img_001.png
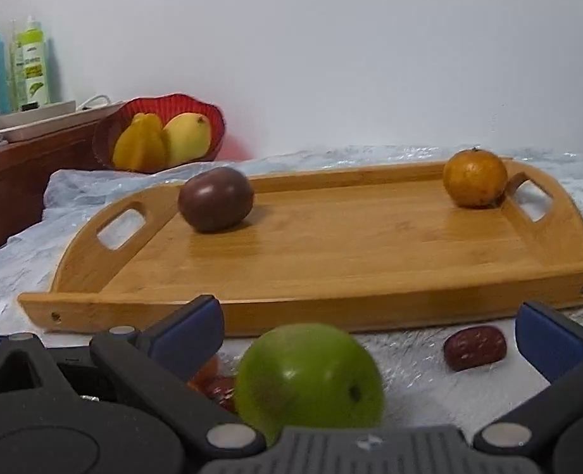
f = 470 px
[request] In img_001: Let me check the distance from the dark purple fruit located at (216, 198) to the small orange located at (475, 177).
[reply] 21 cm
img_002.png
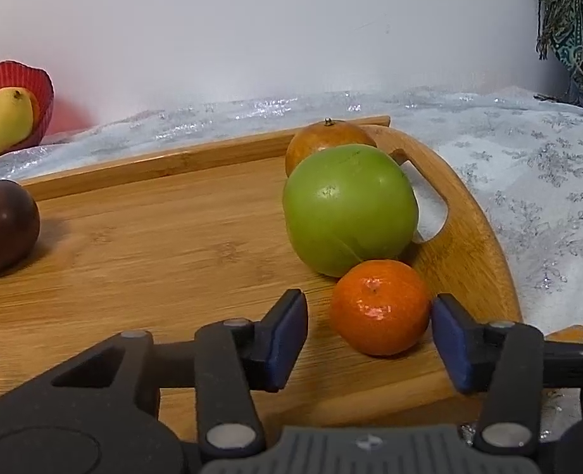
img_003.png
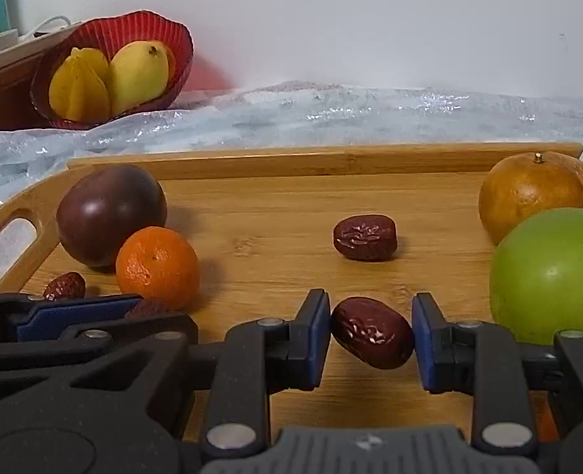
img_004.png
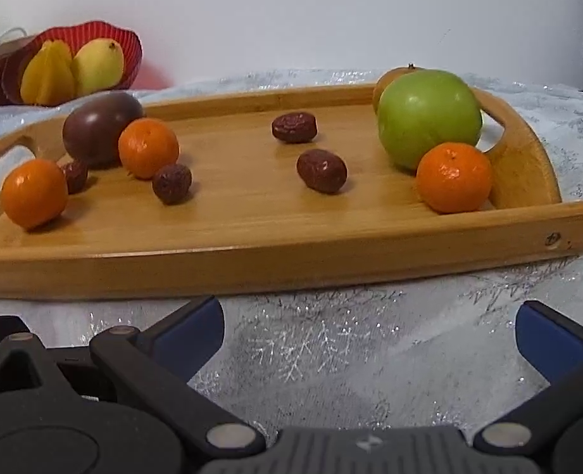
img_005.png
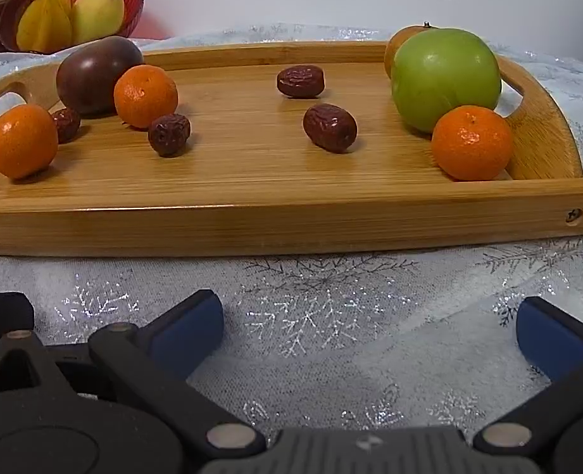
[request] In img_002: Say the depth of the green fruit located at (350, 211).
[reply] 19 cm
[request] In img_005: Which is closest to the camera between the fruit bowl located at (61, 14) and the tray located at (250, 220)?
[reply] The tray
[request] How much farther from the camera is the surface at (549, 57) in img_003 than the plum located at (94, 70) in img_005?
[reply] 23 cm
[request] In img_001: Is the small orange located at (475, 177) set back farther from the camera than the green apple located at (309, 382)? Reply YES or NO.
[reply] YES
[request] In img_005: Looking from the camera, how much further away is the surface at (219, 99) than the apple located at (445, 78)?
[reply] 10 cm
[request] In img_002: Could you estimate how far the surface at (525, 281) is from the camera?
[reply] 20 cm
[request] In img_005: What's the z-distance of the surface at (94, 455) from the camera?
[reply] 5 cm
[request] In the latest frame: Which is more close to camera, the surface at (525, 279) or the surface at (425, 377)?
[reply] The surface at (425, 377)
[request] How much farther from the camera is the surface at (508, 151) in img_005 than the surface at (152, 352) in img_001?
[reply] 9 cm
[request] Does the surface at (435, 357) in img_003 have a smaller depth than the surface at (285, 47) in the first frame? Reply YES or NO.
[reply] YES
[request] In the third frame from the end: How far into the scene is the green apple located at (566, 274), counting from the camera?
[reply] 13 cm
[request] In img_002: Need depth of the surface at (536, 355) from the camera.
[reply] 8 cm
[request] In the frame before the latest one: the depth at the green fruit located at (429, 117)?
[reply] 23 cm
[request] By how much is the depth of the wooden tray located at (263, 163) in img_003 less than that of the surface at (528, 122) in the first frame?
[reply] 39 cm
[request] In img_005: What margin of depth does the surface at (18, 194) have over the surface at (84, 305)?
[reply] 5 cm
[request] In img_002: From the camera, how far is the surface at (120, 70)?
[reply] 64 cm
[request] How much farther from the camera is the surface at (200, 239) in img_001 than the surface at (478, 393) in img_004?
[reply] 25 cm
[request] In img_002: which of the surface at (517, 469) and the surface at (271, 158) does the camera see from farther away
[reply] The surface at (271, 158)
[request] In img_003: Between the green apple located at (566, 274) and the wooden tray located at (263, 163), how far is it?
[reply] 22 cm
